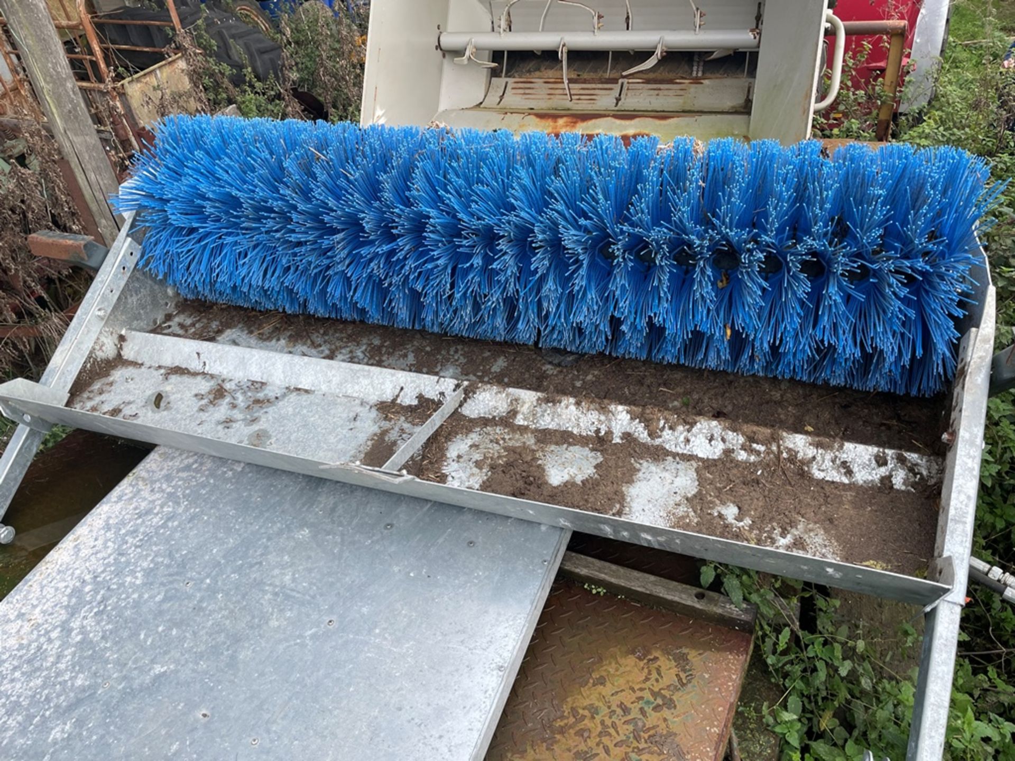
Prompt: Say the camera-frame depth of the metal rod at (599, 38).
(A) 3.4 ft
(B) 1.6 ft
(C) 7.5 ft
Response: C

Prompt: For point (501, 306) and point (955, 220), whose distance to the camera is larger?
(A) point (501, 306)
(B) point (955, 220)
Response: A

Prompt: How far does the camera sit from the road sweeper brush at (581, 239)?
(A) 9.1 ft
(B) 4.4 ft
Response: B

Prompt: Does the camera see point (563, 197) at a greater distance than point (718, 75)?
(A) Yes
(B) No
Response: B

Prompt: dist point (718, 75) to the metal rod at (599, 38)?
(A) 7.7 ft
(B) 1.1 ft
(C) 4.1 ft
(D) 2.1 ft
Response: B

